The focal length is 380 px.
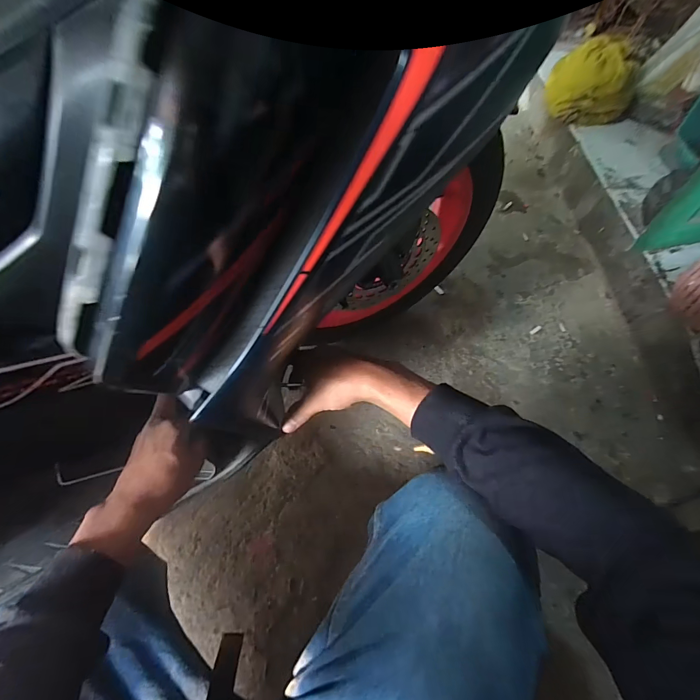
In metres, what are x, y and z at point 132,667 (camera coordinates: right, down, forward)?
(-0.204, 0.297, 0.358)

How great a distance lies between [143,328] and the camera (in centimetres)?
16.1

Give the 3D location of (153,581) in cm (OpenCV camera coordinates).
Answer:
(-24.4, 28.7, 47.4)

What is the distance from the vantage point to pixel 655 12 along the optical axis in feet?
4.344

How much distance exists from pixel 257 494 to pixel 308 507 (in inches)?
3.68

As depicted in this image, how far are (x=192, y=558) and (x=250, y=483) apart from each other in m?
0.142

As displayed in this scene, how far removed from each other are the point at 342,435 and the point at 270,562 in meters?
0.243

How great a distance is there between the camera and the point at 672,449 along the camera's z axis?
0.750 meters

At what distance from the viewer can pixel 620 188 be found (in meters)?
0.993

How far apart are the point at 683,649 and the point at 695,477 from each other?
70.4cm

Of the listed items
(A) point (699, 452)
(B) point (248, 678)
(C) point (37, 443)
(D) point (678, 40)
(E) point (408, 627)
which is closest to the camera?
(E) point (408, 627)

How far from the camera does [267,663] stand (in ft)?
1.826

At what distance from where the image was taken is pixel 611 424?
0.735m

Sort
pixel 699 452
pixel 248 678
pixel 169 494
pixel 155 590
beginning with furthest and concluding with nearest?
pixel 699 452 → pixel 248 678 → pixel 155 590 → pixel 169 494

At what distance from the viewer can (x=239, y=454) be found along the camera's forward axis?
47.4 centimetres

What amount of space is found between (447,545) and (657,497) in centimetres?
61.5

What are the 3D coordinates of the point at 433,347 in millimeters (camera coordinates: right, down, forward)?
(183, -6, 833)

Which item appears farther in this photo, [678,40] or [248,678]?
[678,40]

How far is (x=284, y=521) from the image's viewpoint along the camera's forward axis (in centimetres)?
66.0

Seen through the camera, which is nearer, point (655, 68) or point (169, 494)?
point (169, 494)

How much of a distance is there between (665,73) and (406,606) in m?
1.410

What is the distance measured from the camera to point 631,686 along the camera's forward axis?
214 millimetres
